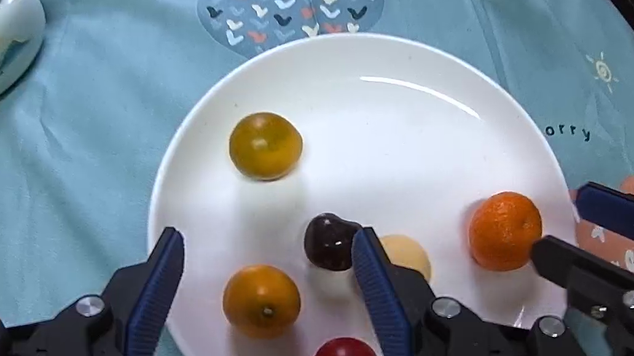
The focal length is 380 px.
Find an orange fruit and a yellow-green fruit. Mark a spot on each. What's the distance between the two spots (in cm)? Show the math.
Orange fruit: at (260, 302), depth ≈ 15.5 cm
Yellow-green fruit: at (263, 147), depth ≈ 20.3 cm
Difference in the image plane ≈ 6.7 cm
Depth difference = 20.3 - 15.5 = 4.8 cm
Straight-line distance = sqrt(difference in the image plane^2 + depth difference^2) = sqrt(6.7^2 + 4.8^2) = 8.2 cm
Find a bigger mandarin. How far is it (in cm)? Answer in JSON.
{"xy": [505, 230], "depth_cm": 16.9}
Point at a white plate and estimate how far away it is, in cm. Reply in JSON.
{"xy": [390, 92], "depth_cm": 25.0}
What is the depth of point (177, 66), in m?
0.283
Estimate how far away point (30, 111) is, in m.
0.266
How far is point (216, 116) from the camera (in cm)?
22.6
